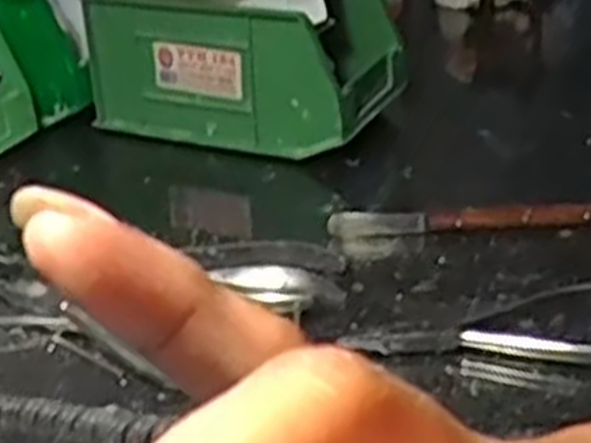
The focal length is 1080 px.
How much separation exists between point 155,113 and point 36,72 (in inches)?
3.08

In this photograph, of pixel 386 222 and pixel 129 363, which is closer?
pixel 129 363

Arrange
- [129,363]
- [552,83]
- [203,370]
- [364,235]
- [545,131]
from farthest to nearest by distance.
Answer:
1. [552,83]
2. [545,131]
3. [364,235]
4. [129,363]
5. [203,370]

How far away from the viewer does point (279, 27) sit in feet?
1.905

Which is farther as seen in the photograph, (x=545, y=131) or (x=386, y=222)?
(x=545, y=131)

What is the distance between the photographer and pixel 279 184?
0.616 metres

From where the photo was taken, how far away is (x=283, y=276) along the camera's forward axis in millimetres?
495

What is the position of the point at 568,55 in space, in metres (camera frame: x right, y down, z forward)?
(0.207, -0.126, 0.831)

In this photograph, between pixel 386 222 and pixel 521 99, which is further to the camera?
pixel 521 99

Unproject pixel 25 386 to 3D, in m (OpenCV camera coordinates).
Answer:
(-0.108, 0.066, 0.427)

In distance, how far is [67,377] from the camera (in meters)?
0.429

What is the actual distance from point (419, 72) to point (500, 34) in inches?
2.80

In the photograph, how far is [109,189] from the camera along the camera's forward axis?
66.7 cm

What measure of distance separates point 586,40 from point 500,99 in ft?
0.260

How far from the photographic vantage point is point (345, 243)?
52.8cm

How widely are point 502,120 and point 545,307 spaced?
16.74 inches

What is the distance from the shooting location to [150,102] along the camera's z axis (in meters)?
0.643

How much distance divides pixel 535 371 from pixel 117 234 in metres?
0.319

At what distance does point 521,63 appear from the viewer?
0.857 m

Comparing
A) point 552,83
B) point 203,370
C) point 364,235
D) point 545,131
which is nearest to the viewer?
point 203,370

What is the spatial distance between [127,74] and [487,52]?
34.3 cm

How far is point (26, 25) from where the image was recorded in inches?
25.07

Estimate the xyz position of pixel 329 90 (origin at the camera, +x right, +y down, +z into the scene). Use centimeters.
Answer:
(1.8, -7.0, 58.0)
